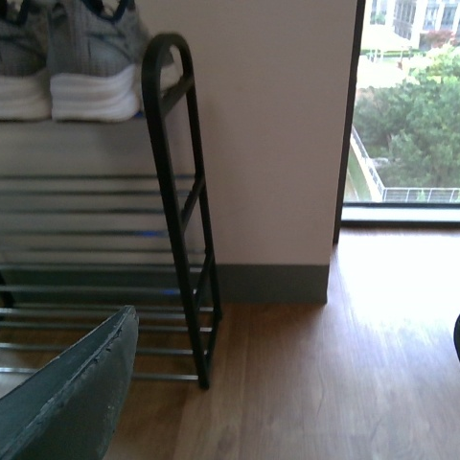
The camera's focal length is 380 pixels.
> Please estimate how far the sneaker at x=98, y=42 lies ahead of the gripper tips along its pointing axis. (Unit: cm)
33.9 cm.
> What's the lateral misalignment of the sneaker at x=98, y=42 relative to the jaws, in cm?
Left by 17.3 cm.
